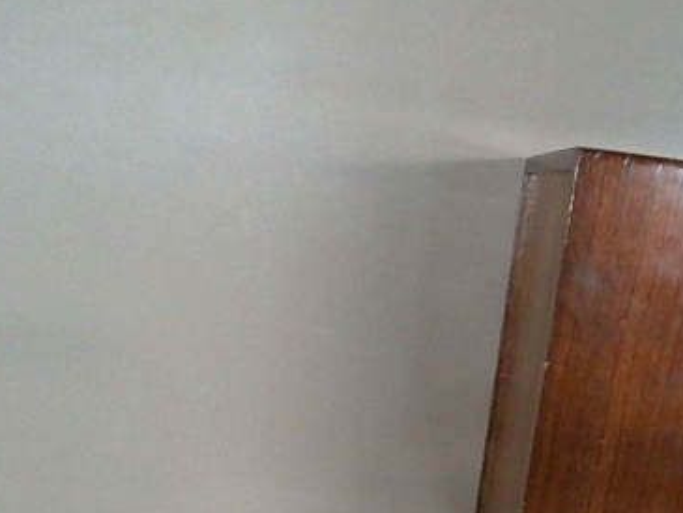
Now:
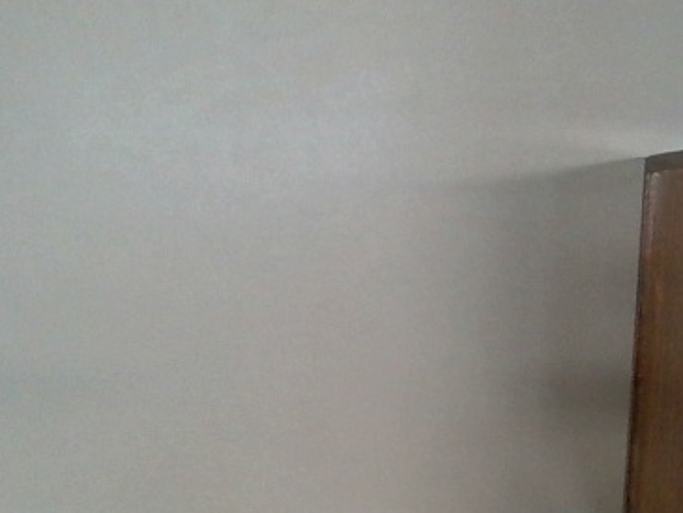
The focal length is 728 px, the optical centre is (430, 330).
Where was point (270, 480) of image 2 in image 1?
[119, 448]
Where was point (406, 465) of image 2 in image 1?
[262, 445]
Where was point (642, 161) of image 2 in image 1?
[523, 162]
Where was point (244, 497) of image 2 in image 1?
[90, 463]
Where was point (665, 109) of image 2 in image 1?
[550, 113]
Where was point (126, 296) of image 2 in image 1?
out of view
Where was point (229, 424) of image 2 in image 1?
[80, 386]
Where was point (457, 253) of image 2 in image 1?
[331, 234]
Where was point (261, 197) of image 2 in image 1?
[133, 153]
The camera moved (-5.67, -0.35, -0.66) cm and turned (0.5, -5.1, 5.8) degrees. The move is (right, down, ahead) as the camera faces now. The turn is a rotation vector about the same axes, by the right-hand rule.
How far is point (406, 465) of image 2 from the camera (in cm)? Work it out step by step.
In image 1: (262, 445)
Lens distortion: small
Corrected for the turn = (262, 445) rotated by (-0.5, 5.1, -5.8) degrees = (341, 463)
Parallax in x = 341 − 406 = -65 px
Pixels from centre = 341 − 430 = -89 px
Depth = (focal length × move right − pixels from centre × move ahead) / parallax = (728 × (-5.67) − (-89) × (-0.66)) / (-65) = (-4127.76 − 58.74) / (-65) = -4186.5 / (-65) = 64.4 cm
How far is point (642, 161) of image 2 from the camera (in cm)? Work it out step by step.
In image 1: (523, 162)
Lens distortion: small
Corrected for the turn = (523, 162) rotated by (-0.5, 5.1, -5.8) degrees = (572, 154)
Parallax in x = 572 − 642 = -70 px
Pixels from centre = 572 − 430 = 142 px
Depth = (focal length × move right − pixels from centre × move ahead) / parallax = (728 × (-5.67) − 142 × (-0.66)) / (-70) = (-4127.76 − (-93.72)) / (-70) = -4034.04 / (-70) = 57.6 cm
